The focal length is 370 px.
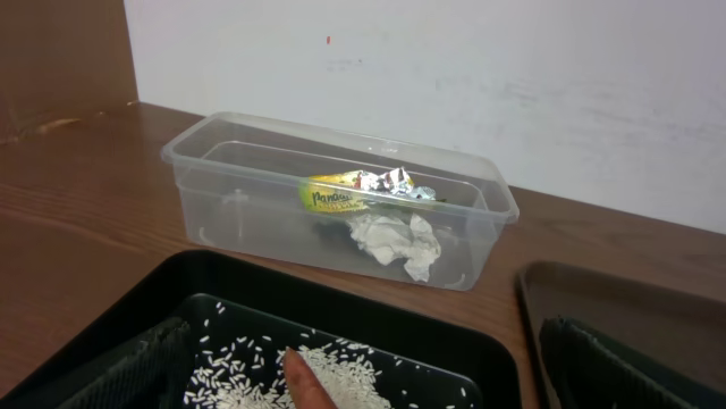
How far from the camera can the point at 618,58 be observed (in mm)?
491

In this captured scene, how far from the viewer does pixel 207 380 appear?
9.68 inches

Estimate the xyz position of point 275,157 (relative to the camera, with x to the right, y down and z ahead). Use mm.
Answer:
(-107, -56, 432)

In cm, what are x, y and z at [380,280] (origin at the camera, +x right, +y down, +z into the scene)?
(1.4, 7.3, 36.3)

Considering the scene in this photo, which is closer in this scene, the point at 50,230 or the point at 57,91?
the point at 50,230

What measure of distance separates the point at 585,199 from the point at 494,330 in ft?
1.22

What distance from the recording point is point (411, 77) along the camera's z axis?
0.56 m

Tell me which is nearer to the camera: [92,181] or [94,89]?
[92,181]

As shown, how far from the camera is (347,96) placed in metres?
0.59

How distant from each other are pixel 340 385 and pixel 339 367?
0.047 feet

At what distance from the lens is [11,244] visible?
0.33 m

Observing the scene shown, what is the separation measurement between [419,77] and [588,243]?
33.1 cm

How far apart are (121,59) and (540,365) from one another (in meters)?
0.74

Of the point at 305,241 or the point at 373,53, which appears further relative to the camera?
the point at 373,53

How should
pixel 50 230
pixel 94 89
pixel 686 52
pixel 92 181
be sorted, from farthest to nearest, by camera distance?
1. pixel 94 89
2. pixel 686 52
3. pixel 92 181
4. pixel 50 230

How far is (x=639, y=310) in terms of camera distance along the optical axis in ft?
1.25

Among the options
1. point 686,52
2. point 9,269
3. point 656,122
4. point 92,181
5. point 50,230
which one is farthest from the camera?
point 656,122

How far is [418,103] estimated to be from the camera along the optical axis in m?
0.57

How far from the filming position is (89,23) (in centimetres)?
54.3

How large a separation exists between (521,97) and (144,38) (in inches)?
24.39

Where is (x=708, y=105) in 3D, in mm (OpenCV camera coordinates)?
(464, -136, 495)

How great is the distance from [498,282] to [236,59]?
0.52 metres

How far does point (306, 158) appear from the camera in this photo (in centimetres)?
42.9
